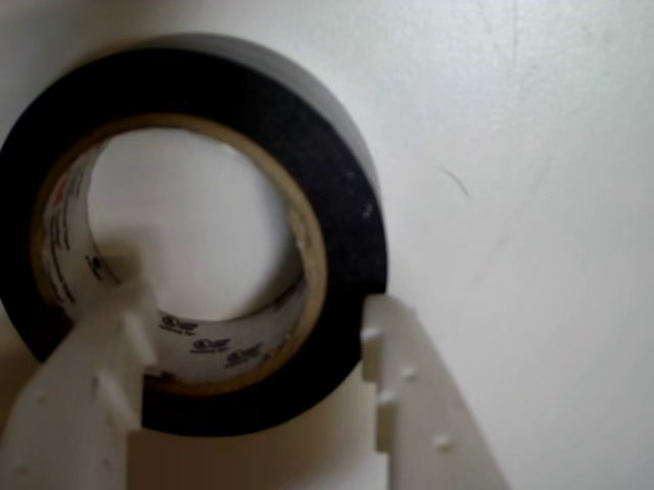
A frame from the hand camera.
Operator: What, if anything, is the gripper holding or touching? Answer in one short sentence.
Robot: The gripper's fingers are on either side of part of the tape roll's ring, but it isn't clear whether they are touching it.
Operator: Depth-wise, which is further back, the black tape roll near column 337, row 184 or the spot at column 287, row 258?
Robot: The spot at column 287, row 258
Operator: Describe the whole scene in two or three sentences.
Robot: A roll of black tape lies flat on a plain white surface, with printed markings visible on the inside of its core. Two pale gripper fingers with notched edges reach in from the bottom of the view. A small dark curved mark or hair can be seen on the surface to the right.
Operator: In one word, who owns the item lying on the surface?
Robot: Unknown
